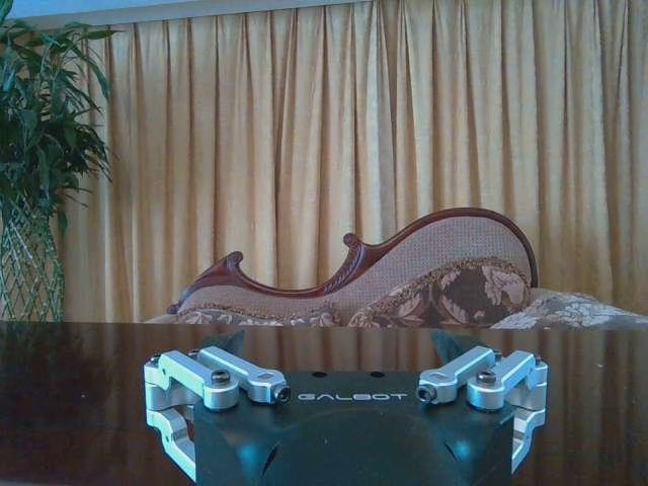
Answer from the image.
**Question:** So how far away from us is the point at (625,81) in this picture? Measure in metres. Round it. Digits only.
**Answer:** 2.21

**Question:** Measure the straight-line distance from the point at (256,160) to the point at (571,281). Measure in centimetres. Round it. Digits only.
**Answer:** 198

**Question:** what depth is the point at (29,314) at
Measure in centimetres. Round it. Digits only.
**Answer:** 187

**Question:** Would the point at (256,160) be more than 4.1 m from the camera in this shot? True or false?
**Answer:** false

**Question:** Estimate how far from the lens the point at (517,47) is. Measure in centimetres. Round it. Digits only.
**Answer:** 227

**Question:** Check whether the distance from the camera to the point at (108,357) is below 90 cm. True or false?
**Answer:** true

